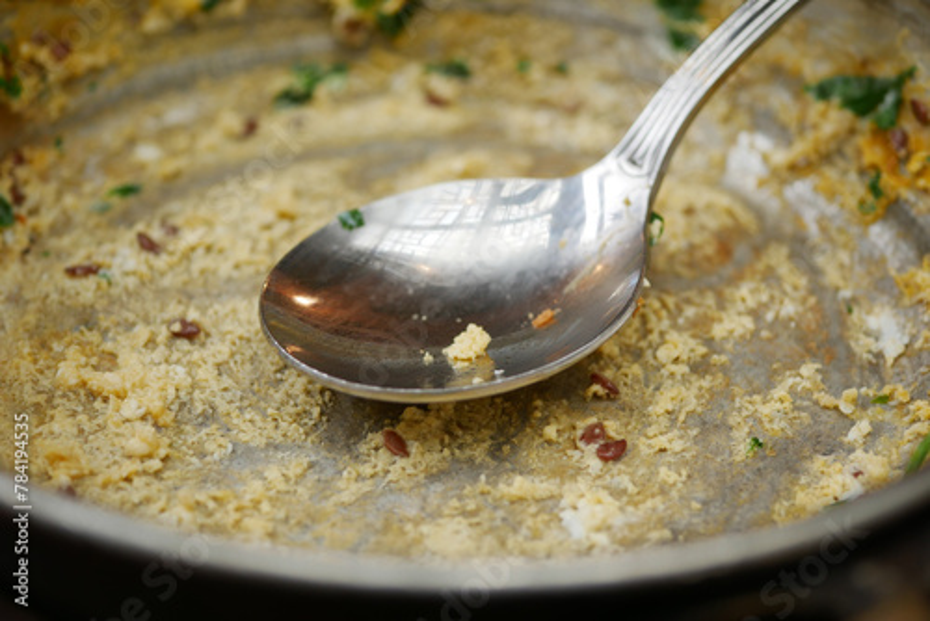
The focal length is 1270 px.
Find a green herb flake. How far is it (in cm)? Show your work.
Pixel: (865, 95)
Edge pixels: (804, 88), (903, 99)
Size in the image = sqrt((903 - 804)^2 + (99 - 88)^2) = 100 px
Physical size ≈ 1.8 cm
Distance = focal length * physical size / size in the image = 1270 * 1.8 / 100 = 22.9 cm
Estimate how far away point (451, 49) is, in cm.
26.7
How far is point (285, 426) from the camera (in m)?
0.20
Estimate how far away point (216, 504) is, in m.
0.19
